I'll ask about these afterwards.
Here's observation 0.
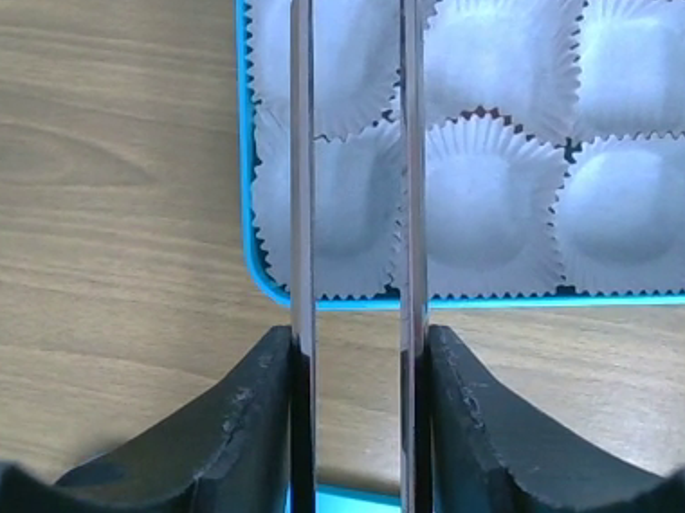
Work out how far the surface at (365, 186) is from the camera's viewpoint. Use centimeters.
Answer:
28.7
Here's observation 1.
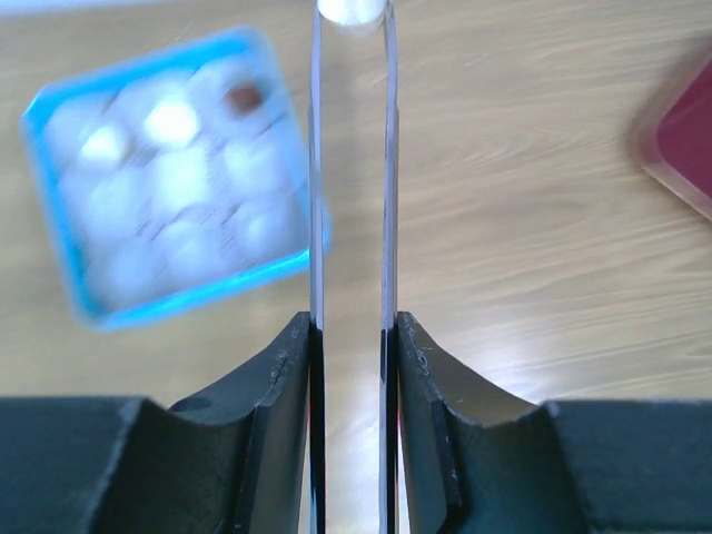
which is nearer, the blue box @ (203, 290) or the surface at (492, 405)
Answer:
surface at (492, 405)
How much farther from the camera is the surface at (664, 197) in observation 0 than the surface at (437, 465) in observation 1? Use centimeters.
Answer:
21.5
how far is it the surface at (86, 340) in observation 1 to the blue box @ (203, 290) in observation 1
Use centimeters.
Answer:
11.9
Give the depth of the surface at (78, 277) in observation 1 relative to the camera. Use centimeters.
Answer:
33.4
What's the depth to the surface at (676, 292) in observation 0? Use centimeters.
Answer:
25.6
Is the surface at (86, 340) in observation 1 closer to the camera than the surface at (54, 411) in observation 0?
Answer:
no
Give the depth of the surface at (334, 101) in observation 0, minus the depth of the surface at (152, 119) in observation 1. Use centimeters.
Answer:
-8.5
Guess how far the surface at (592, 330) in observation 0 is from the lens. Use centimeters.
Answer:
29.2
